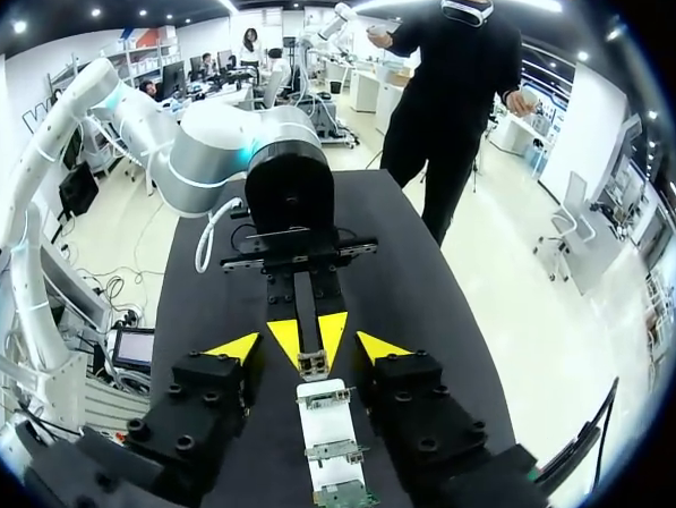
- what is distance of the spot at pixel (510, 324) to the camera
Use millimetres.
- 1284 mm
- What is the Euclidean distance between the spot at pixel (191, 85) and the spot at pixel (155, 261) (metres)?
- 2.041 m
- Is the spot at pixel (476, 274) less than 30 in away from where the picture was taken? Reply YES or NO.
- NO
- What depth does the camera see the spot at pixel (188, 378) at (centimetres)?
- 6.3 cm
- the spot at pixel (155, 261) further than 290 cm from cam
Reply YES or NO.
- NO
